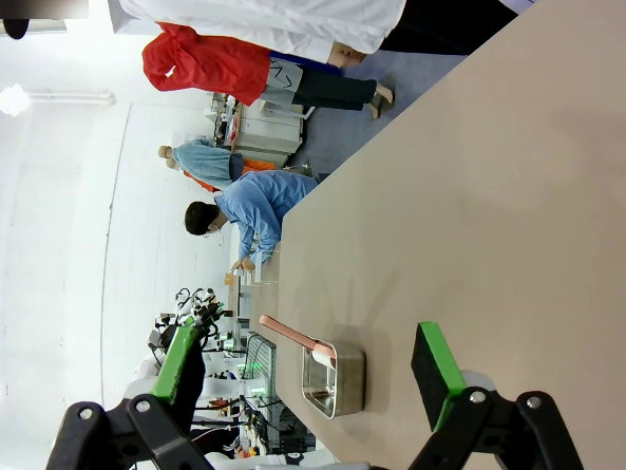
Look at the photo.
Which is nearer to the camera, would you say: the surface at (x=93, y=119) or the surface at (x=487, y=365)? surface at (x=487, y=365)
In this picture, how far from the camera is the surface at (x=251, y=125)? In centimetres, please. 387.4
The surface at (x=87, y=128) — depth? In centimetres, please. 375.5
please estimate depth for the surface at (x=277, y=387)
In centimetres, please. 115.3
